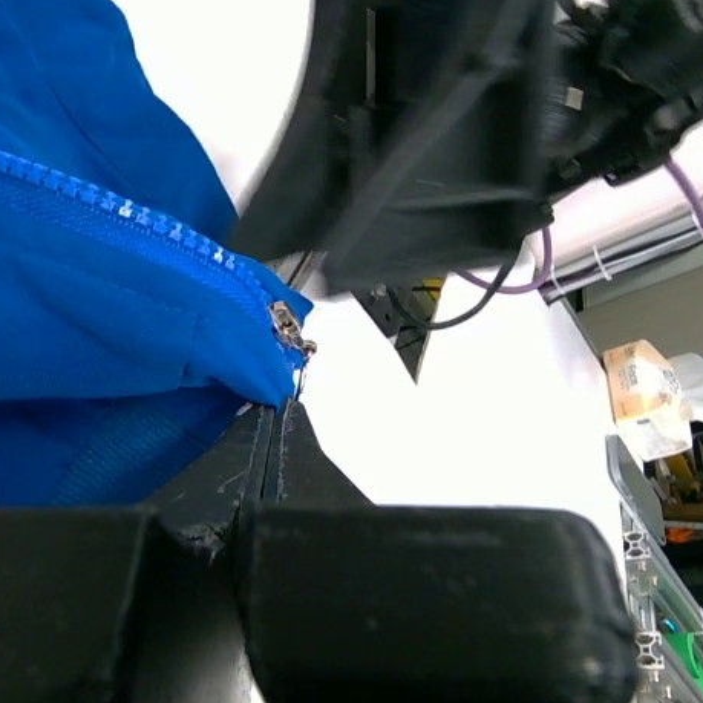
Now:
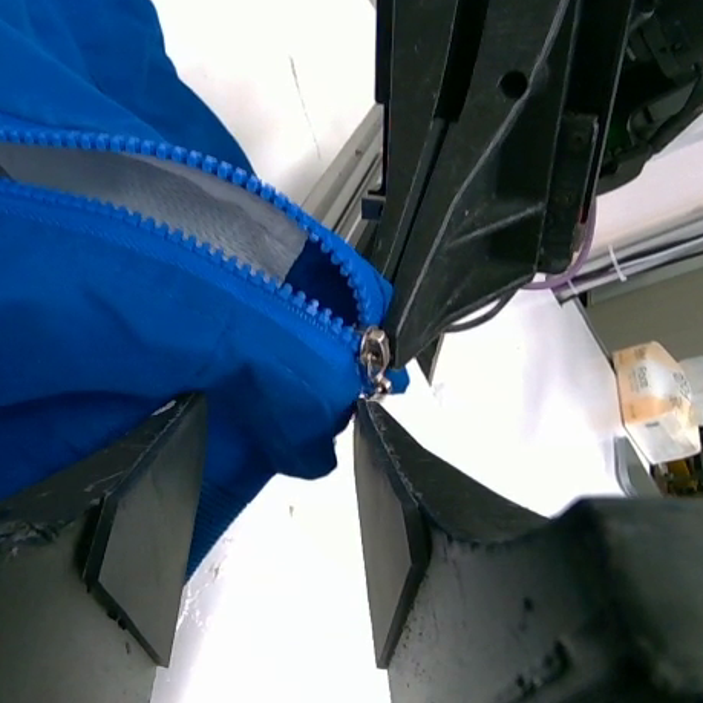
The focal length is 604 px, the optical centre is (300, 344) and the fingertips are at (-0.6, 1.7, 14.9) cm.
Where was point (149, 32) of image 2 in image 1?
[116, 39]
